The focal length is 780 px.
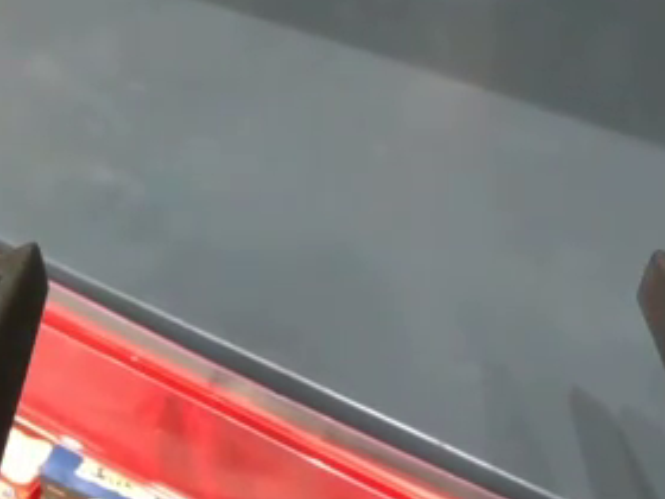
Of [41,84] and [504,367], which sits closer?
[504,367]

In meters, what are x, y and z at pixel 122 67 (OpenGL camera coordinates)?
(-0.066, 0.057, -0.244)

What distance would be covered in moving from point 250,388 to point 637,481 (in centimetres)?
8.3

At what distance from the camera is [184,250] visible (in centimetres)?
19.7

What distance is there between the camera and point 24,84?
9.40 inches

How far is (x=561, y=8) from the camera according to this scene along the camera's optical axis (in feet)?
0.876

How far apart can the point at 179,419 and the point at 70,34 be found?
14.5 centimetres

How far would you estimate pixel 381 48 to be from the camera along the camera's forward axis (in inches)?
9.86

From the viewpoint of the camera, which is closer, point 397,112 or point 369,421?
point 369,421

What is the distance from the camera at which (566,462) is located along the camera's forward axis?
0.161m

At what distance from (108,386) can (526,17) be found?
0.179 metres

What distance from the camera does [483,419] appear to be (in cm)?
16.7

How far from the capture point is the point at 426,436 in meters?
0.164

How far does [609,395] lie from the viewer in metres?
0.173

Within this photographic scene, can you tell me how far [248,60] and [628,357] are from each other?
142 millimetres

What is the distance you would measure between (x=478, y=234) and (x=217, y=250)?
6.7cm

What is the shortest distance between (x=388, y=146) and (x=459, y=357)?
72mm

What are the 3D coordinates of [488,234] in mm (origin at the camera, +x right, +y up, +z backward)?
(40, 4, -203)

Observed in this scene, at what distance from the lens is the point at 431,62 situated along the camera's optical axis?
247 millimetres

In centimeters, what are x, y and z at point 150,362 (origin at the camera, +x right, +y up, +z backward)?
(-4.3, -2.7, -18.0)

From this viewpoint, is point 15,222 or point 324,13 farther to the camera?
point 324,13
